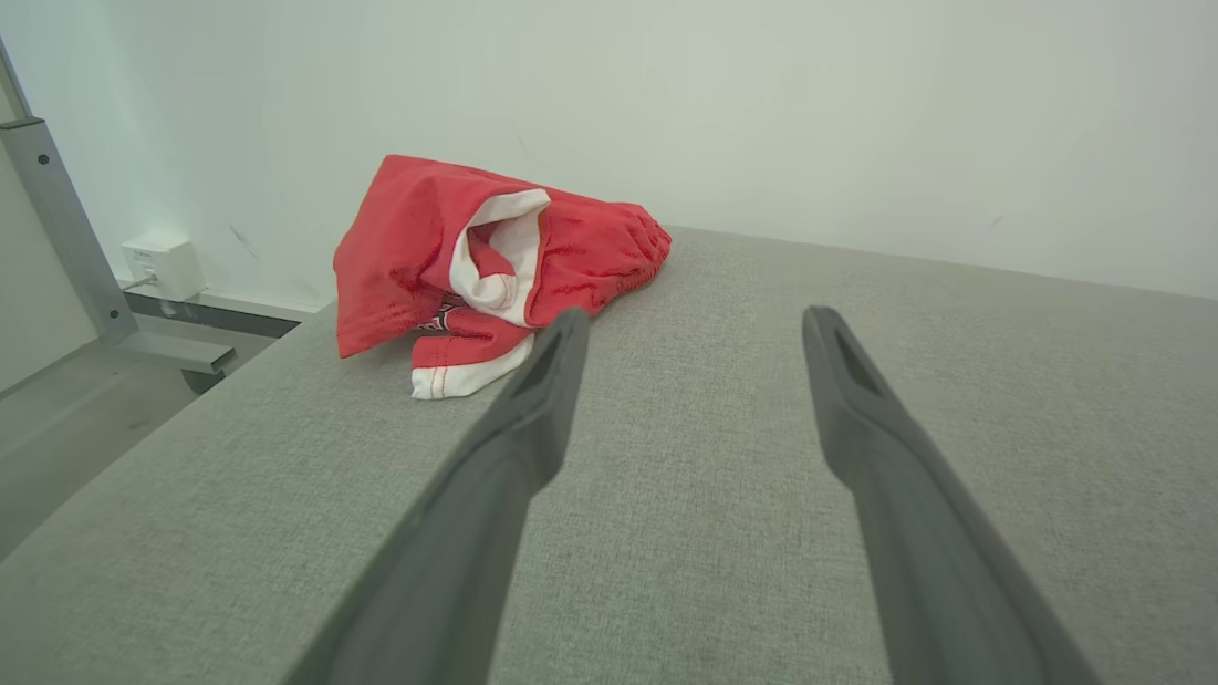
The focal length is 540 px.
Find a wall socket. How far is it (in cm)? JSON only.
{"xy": [162, 265], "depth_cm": 79.3}
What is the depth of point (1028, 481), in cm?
25.4
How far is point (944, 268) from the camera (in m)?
0.472
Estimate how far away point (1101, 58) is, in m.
0.547
